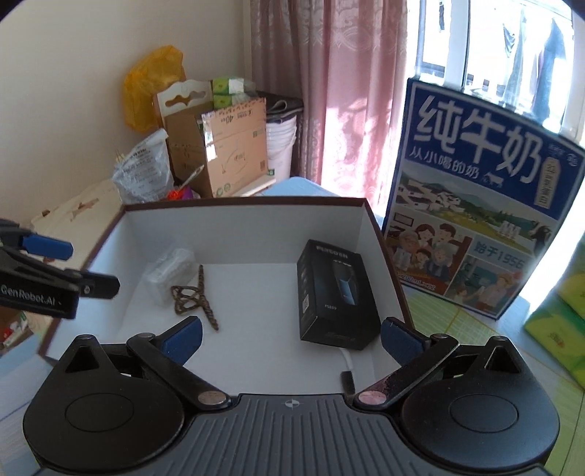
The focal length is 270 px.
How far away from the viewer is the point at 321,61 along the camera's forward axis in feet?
3.747

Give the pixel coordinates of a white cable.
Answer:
(347, 361)

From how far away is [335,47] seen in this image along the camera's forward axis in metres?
1.064

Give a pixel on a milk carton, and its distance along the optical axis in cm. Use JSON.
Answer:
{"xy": [475, 227], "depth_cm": 26.7}

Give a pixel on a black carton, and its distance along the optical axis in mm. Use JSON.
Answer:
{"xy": [335, 293], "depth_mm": 288}

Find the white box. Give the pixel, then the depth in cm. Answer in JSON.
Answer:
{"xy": [241, 234], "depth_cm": 37.4}

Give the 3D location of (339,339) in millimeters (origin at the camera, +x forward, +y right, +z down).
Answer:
(280, 51, 92)

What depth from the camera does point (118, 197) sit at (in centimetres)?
116.4

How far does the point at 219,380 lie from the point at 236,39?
2.036 m

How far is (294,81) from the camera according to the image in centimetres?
140.6

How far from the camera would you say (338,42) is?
1.040 metres

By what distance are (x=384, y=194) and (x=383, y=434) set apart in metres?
1.470

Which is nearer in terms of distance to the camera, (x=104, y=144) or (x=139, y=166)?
(x=139, y=166)

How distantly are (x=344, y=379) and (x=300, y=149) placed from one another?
1453 mm

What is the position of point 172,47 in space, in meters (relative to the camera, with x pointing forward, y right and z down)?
(1.063, -0.645, -1.112)

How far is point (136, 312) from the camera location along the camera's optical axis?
34.0 cm

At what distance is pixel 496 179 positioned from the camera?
222 millimetres

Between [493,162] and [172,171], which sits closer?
[493,162]

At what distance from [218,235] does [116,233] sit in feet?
0.483

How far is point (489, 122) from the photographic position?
0.634 ft

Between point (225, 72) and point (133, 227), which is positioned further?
point (225, 72)
